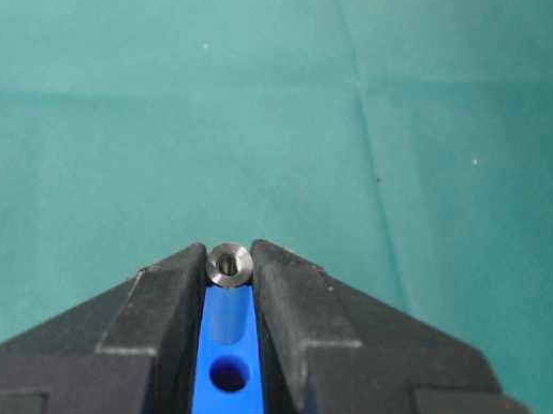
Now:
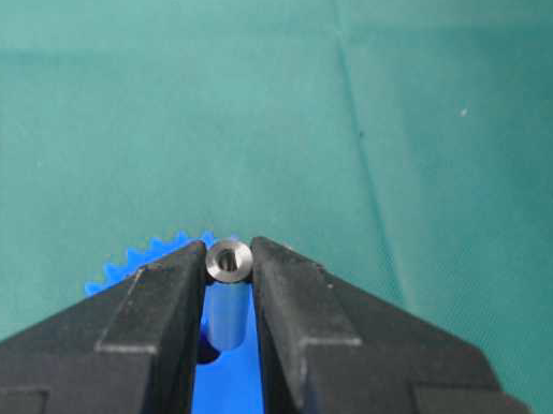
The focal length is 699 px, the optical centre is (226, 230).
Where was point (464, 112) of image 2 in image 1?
[475, 161]
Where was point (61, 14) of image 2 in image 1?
[99, 60]
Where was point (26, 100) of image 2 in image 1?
[65, 140]
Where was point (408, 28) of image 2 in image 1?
[424, 80]
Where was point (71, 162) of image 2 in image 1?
[106, 199]
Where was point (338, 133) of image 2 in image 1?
[356, 178]
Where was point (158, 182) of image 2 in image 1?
[186, 220]
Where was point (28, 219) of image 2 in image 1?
[65, 251]
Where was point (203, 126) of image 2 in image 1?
[229, 168]
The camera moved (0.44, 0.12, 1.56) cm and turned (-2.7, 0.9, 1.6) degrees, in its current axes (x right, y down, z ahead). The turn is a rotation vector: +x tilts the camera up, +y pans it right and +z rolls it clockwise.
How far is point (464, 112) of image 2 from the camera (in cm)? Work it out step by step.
Same point in image 1: (475, 161)
Lens distortion: small
Without the rotation = (475, 161) rotated by (2.7, -0.9, -1.6) degrees = (462, 121)
Disparity in y = 121 - 112 = 9 px, too small to triangulate
Depth by eye ≈ 26.9 cm
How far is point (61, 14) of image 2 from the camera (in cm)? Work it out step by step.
Same point in image 1: (99, 60)
Lens distortion: small
Without the rotation = (99, 60) rotated by (2.7, -0.9, -1.6) degrees = (81, 28)
Disparity in x = 81 - 61 = 20 px
Pixels from centre = 81 - 226 = -145 px
Depth = (focal length * move right - pixels from centre * move ahead) / disparity = (699 * 0.44 - (-145) * 1.56) / 20 = (307.56 - (-226.2)) / 20 = 533.76 / 20 = 26.7 cm
